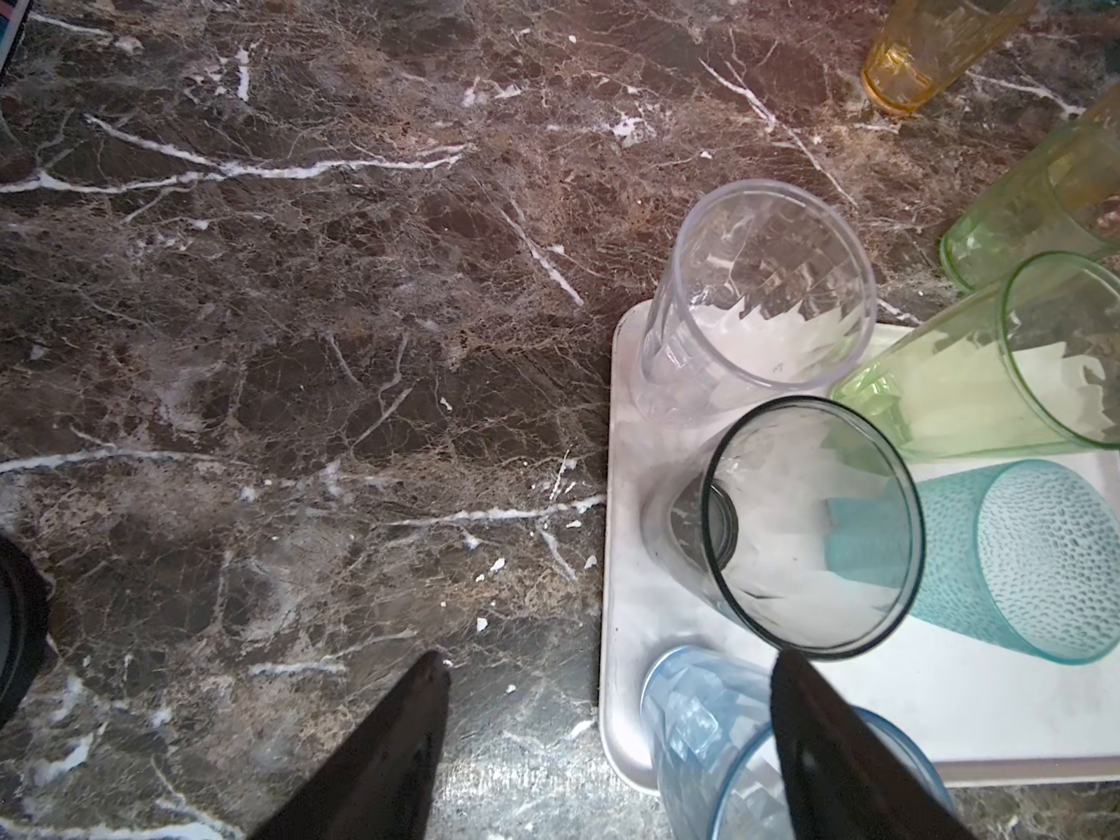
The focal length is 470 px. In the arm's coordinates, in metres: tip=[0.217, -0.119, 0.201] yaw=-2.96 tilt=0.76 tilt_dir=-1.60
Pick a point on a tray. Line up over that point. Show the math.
Tray: at (1008, 719)
Where the gripper would land: (544, 591)
Gap right in the picture ≈ 0.298 m
Gap up in the picture ≈ -0.079 m
Picture right, in the arm's axes = (cos(yaw), sin(yaw)) = (cos(-2.96), sin(-2.96)) = (-0.984, -0.181)
Picture up, in the arm's axes = (-sin(yaw), cos(yaw)) = (0.181, -0.984)
Move = gap right × picture right + gap up × picture up = 0.298 × (-0.984, -0.181) + (-0.079) × (0.181, -0.984) = (-0.308, 0.024) m
Goal = tip + move = (0.217, -0.119) + (-0.308, 0.024) = (-0.091, -0.095) m
Length of the move = √((-0.308)² + 0.024²) = 0.309 m
Lined up to begin with (within 0.02 m)? 0.309 ≥ 0.02, so no
